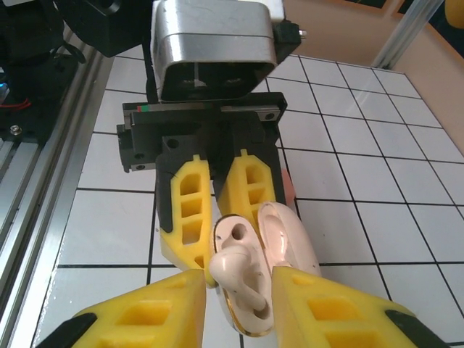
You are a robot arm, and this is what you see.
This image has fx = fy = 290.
The earbud at (233, 270) — depth? [centimeters] Digits only.
11
